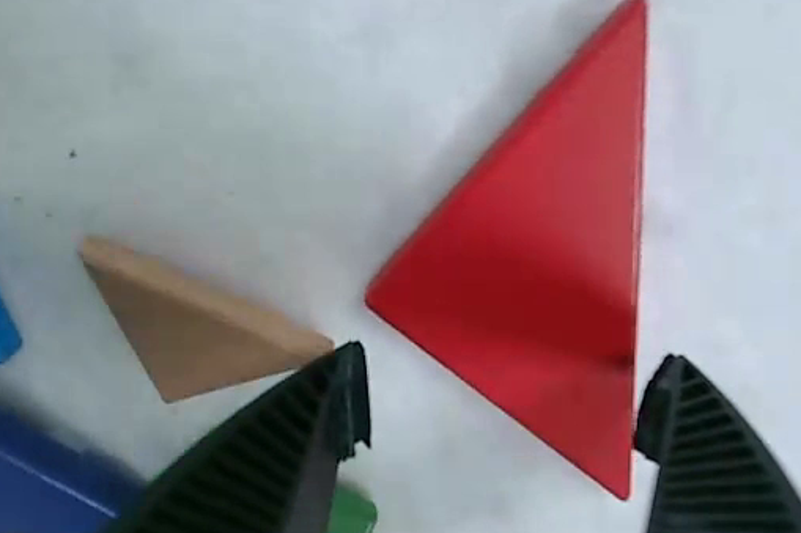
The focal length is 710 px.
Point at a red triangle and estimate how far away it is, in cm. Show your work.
Location: (537, 264)
Edges: (409, 238), (640, 247)
Apparent size = √((640 - 409)² + (247 - 238)²) = 231 px
Actual size ≈ 4.1 cm
Depth = focal length · actual size / apparent size = 710 · 4.1 / 231 = 12.6 cm
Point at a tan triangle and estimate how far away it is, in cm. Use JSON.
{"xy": [199, 329], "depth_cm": 13.4}
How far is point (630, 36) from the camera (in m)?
0.11
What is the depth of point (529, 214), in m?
0.12
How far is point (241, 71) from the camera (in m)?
0.12
